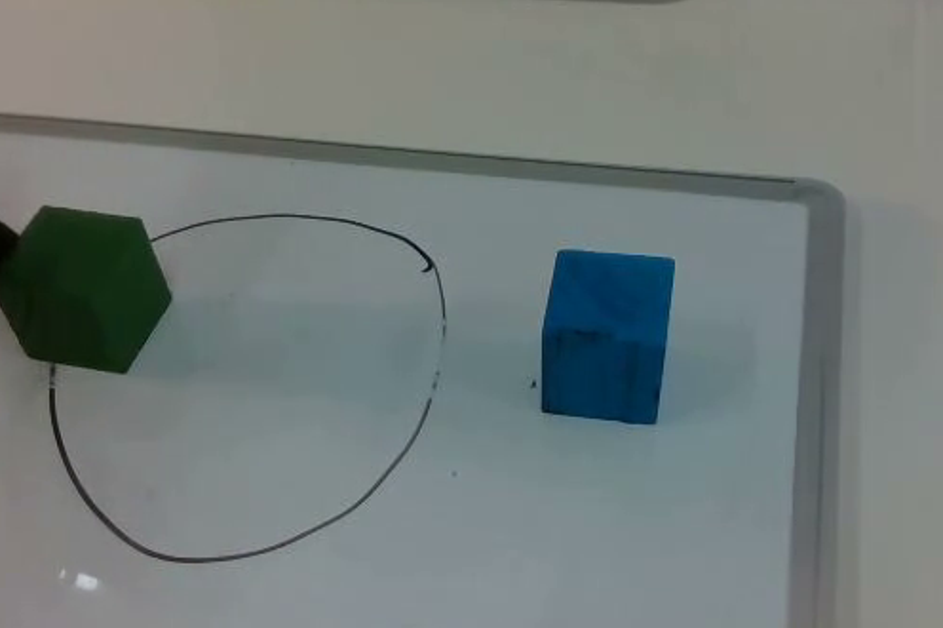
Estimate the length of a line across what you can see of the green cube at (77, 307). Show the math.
Actual size ≈ 6.7 cm
Edge pixels: (69, 365), (92, 214)
Size in the image = √((92 - 69)² + (365 - 214)²) = 153 px
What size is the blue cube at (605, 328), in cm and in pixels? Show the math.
Actual size ≈ 6.7 cm
Edge pixels: (596, 417), (613, 254)
Size in the image = √((613 - 596)² + (417 - 254)²) = 164 px
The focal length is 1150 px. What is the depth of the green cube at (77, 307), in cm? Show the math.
Distance from the camera = focal length · actual size / size in the image = 1150 · 6.7 / 153 = 50.4 cm
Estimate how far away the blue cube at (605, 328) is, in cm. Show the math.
Distance from the camera = focal length · actual size / size in the image = 1150 · 6.7 / 164 = 47.0 cm
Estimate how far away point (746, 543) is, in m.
0.437
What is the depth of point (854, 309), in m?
0.519
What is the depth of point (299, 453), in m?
0.478
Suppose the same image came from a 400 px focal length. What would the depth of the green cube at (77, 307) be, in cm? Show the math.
Distance from the camera = focal length · actual size / size in the image = 400 · 6.7 / 153 = 17.5 cm
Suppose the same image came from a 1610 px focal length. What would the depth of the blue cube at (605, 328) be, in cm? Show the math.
Distance from the camera = focal length · actual size / size in the image = 1610 · 6.7 / 164 = 65.8 cm
